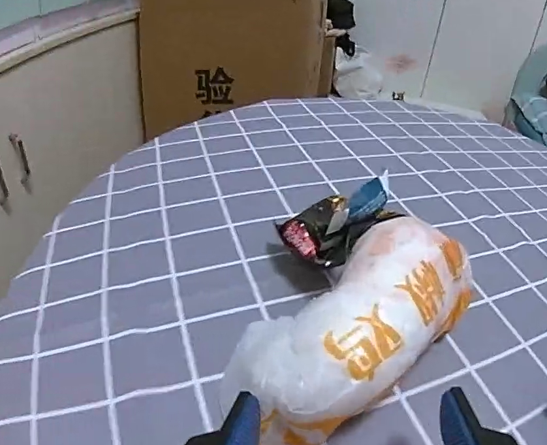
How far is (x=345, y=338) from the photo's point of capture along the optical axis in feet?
0.382

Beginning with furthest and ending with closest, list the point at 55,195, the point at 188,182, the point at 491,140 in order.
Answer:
the point at 55,195, the point at 491,140, the point at 188,182

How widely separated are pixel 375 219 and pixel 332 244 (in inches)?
1.23

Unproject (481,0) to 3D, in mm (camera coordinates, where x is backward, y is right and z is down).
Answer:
(-1265, 747, -923)

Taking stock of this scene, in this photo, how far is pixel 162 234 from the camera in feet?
0.768

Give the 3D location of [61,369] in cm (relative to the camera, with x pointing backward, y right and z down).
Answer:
(-15.6, -9.9, 6.0)

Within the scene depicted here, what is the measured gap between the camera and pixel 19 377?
0.151m

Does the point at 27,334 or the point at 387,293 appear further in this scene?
the point at 27,334

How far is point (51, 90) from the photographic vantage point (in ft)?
2.309

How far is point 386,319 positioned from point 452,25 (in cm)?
162.2

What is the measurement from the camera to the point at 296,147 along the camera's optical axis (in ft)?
1.087

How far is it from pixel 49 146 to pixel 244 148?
0.615m

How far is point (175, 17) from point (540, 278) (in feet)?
3.222

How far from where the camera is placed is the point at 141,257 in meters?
0.217

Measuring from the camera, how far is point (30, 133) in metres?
0.673

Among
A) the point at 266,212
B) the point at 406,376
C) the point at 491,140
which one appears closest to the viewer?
the point at 406,376

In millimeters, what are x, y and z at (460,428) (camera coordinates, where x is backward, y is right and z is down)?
(-84, 47, 52)

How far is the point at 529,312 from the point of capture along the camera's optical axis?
0.594 feet

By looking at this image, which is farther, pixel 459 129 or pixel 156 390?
pixel 459 129

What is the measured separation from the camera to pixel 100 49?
0.829 meters

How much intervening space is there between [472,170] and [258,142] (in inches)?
7.25

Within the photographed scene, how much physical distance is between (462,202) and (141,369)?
238 millimetres

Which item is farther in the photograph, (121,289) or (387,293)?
(121,289)
